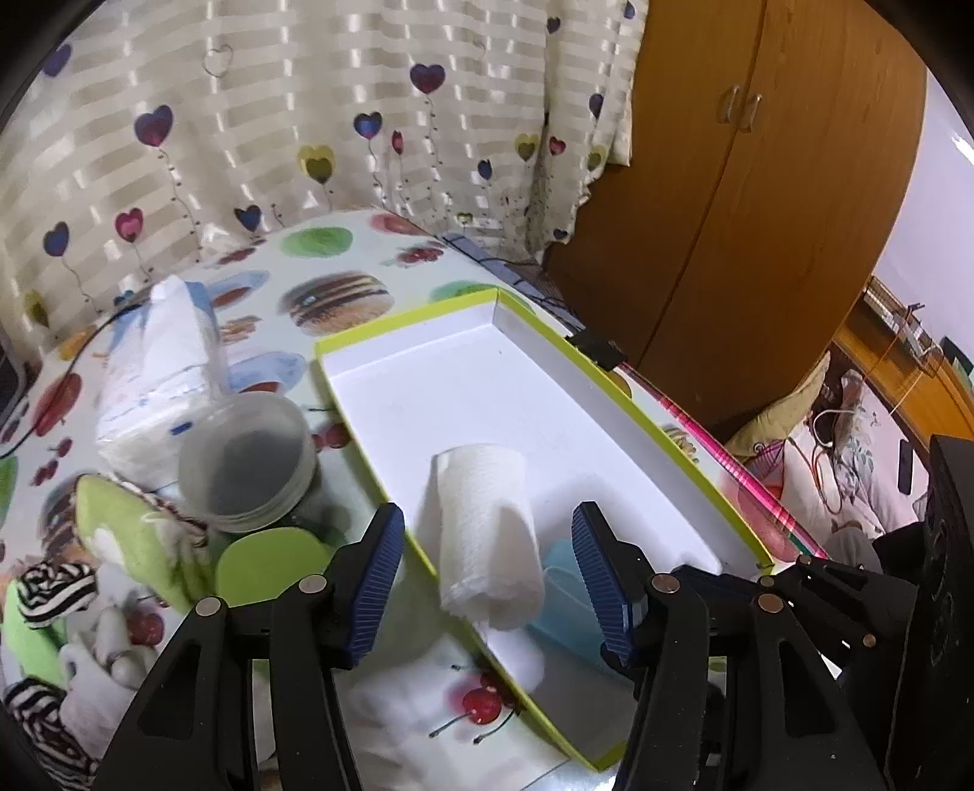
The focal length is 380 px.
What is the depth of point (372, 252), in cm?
36.9
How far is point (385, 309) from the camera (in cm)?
30.9
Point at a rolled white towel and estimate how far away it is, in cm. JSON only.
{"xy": [487, 536], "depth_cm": 14.5}
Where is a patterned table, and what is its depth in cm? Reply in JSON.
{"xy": [341, 256], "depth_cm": 36.2}
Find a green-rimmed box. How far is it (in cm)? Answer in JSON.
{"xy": [599, 431], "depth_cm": 24.5}
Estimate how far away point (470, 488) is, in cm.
17.3
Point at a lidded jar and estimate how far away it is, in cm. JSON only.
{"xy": [246, 459], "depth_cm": 13.7}
